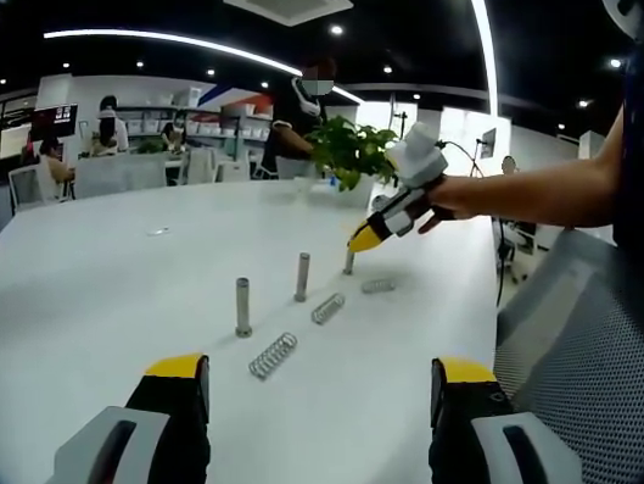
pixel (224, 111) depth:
3.6 metres.
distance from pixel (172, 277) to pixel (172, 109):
5.1 metres.
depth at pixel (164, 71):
3.4 metres.
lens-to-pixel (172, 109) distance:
3.8 metres.
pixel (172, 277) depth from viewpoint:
0.3 metres.
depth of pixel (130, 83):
3.1 metres.
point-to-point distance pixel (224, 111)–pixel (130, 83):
2.1 metres.
